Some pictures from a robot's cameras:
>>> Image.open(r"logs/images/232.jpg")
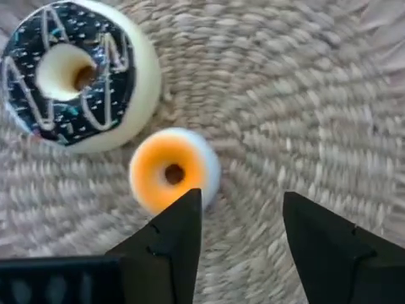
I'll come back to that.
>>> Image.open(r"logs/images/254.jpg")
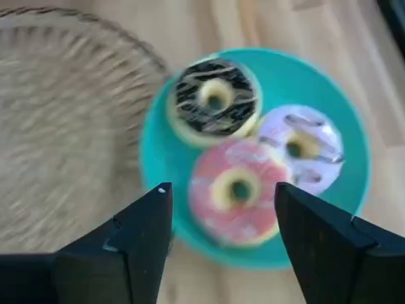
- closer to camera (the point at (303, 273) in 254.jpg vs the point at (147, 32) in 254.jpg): the point at (303, 273) in 254.jpg
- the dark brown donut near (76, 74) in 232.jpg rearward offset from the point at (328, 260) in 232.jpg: 8.6 cm
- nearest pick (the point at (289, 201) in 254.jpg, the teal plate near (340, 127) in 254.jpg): the point at (289, 201) in 254.jpg
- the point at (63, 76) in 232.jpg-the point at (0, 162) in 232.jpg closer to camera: the point at (63, 76) in 232.jpg
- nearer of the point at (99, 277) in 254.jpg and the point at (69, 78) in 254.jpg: the point at (99, 277) in 254.jpg
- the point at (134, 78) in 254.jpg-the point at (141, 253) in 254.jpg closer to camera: the point at (141, 253) in 254.jpg
